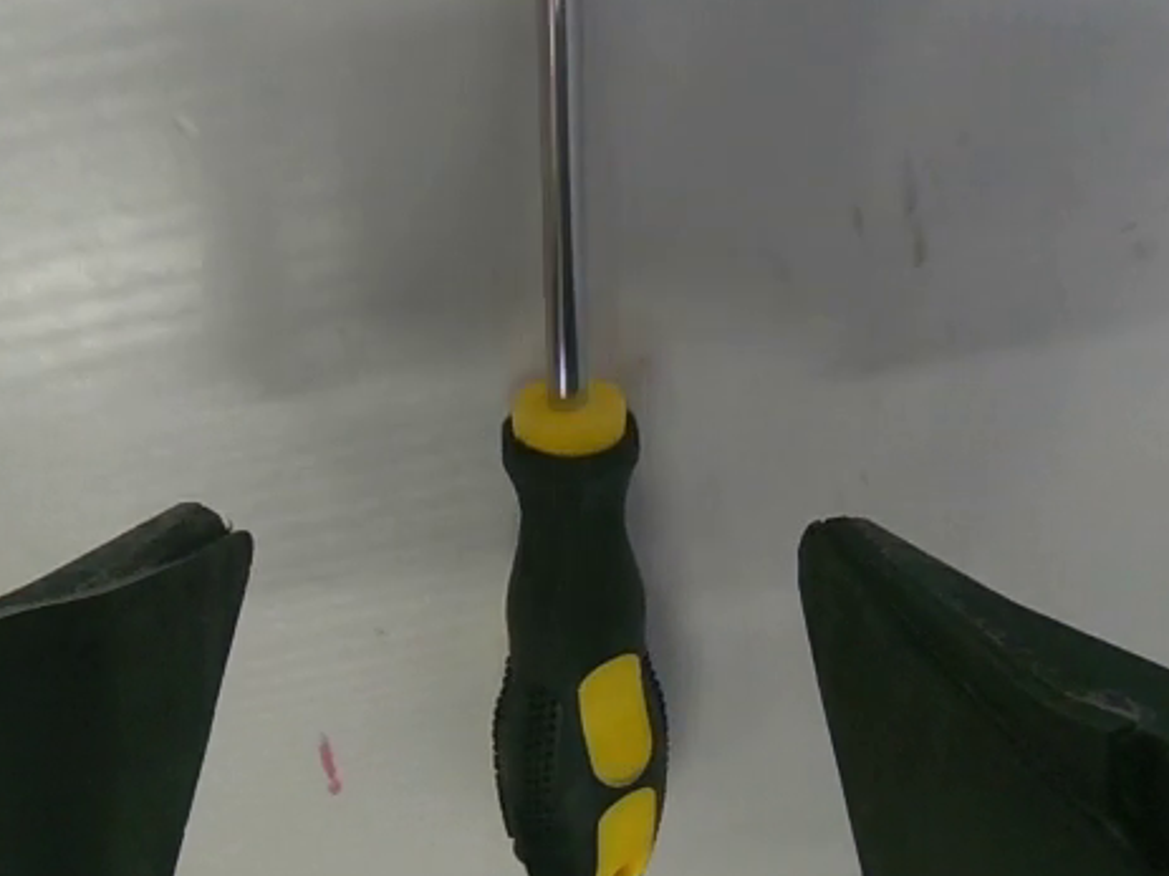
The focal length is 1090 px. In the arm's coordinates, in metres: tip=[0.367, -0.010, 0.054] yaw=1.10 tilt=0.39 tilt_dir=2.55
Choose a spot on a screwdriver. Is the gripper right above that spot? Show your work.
Screwdriver: at (579, 710)
Going straight down, the gripper lands at: (511, 403)
Offset right in the picture: about 0.010 m
Offset up in the picture: about -0.049 m
Picture right, in the arm's axes = (cos(yaw), sin(yaw)) = (cos(1.10), sin(1.10)) = (0.454, 0.891)
Picture up, in the arm's axes = (-sin(yaw), cos(yaw)) = (-0.891, 0.454)
Move = offset right * picture right + offset up * picture up = 0.010 * (0.454, 0.891) + (-0.049) * (-0.891, 0.454) = (0.048, -0.013) m
Goal = tip + move = (0.367, -0.010) + (0.048, -0.013) = (0.415, -0.023) m
Length of the move = sqrt(0.048^2 + (-0.013)^2) = 0.050 m
Lined up (within 0.02 m)? 0.050 >= 0.02, so no
